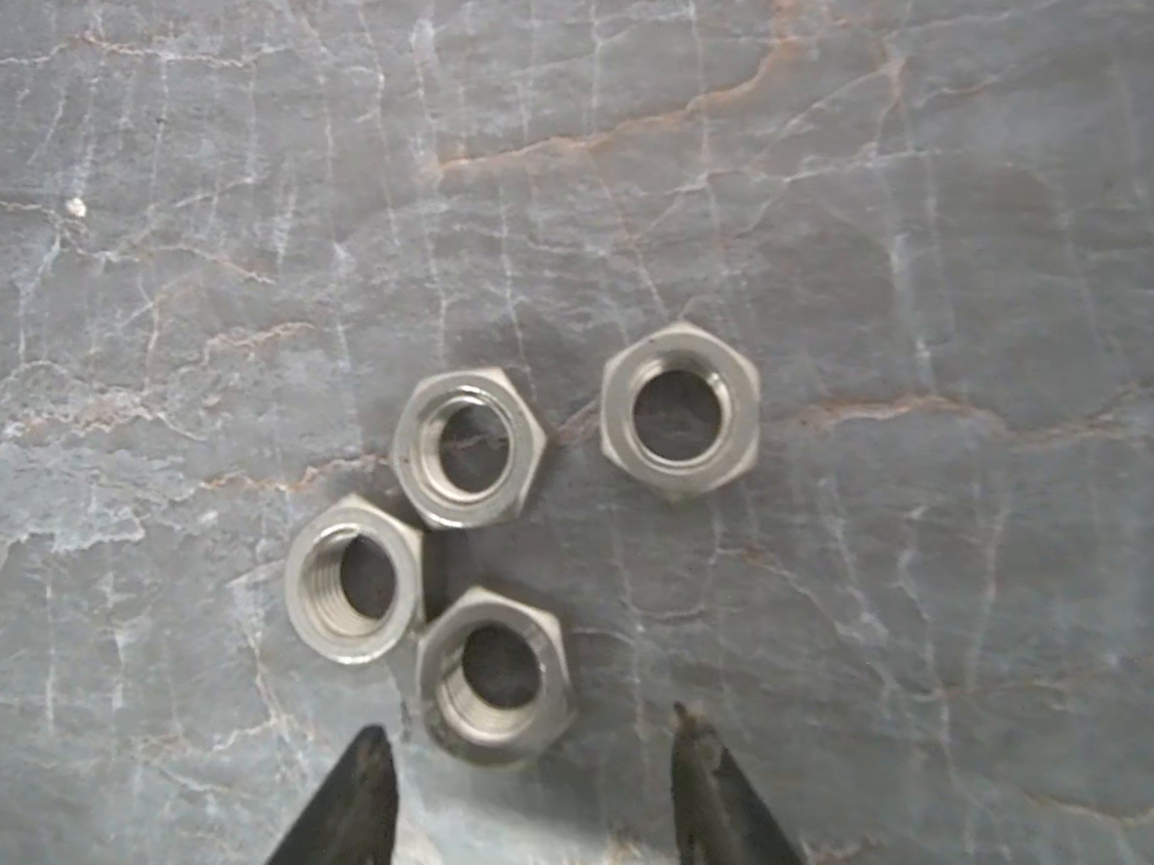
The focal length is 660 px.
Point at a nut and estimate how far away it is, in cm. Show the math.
Pixel: (678, 348)
Edges: (600, 411), (759, 411)
Apparent size = 759 - 600 = 159 px
Actual size: about 2.3 cm
Depth = focal length * actual size / apparent size = 660 * 2.3 / 159 = 9.5 cm
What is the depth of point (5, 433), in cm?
13.4
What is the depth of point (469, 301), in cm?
11.9
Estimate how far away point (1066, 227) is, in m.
0.10
